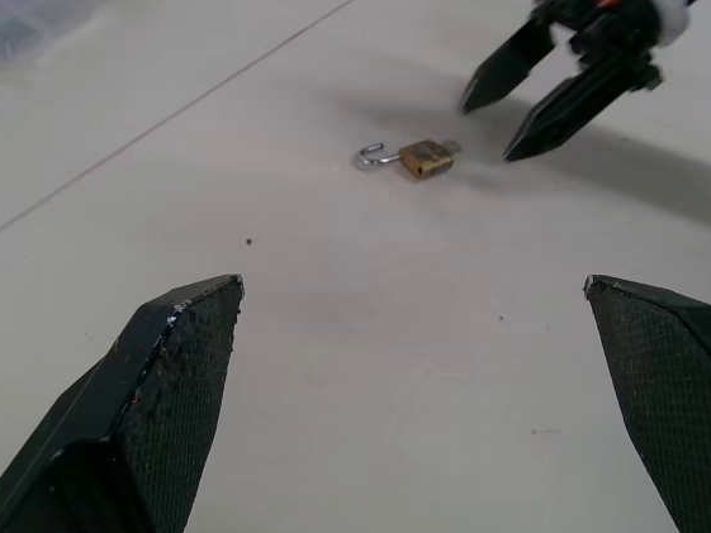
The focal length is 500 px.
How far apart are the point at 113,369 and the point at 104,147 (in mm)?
240

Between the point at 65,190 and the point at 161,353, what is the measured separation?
0.22 metres

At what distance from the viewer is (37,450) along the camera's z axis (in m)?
0.06

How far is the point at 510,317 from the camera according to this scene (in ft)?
0.74

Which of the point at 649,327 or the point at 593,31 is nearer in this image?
the point at 649,327

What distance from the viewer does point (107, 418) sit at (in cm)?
6.0

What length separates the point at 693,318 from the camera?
7.2 cm

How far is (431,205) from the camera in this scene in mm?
270

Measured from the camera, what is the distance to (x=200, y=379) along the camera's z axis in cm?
7.7

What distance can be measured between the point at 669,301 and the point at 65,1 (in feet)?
1.31

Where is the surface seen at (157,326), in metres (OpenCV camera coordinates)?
(-0.028, 0.008, 0.072)

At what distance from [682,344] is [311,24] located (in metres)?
0.39

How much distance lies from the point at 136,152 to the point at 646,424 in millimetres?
265

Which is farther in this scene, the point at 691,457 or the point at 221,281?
the point at 221,281

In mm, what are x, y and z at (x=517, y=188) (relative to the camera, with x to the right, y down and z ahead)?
(94, -46, 287)

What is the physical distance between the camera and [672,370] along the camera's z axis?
73mm

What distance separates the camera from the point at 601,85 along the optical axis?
246mm

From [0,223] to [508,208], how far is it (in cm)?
25.2

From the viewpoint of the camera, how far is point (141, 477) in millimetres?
62

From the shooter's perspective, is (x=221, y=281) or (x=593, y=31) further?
(x=593, y=31)

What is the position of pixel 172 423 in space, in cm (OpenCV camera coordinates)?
(-2.5, 2.1, 6.9)

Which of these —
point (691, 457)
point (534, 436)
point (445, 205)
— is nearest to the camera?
point (691, 457)

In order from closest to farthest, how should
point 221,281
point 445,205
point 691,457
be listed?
point 691,457 → point 221,281 → point 445,205
